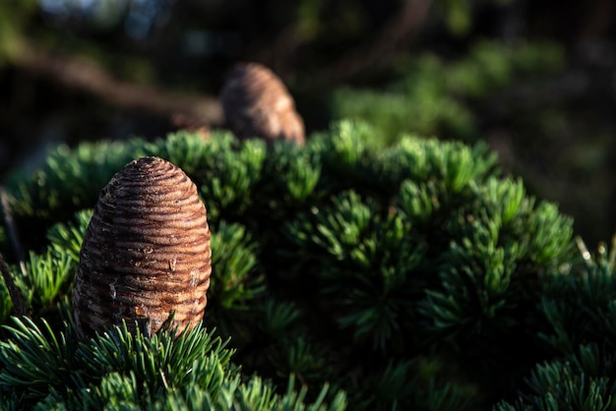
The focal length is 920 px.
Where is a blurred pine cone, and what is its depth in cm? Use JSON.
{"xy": [260, 105], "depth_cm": 52.8}
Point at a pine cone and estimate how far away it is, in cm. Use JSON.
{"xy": [144, 254], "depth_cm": 39.7}
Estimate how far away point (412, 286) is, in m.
0.451
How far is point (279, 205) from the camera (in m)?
0.479
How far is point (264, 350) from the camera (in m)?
0.445
